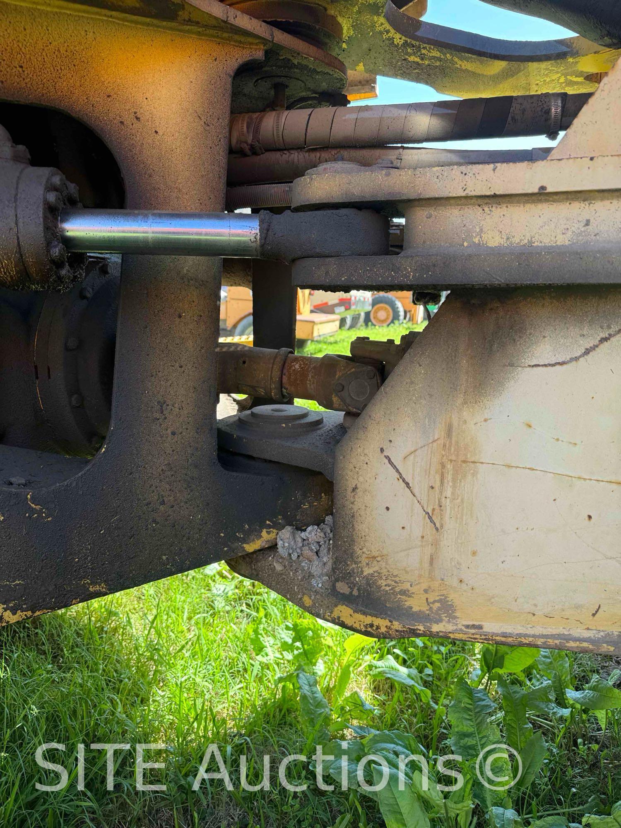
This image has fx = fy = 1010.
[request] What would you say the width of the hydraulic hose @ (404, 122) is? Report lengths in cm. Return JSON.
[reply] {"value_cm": 5}
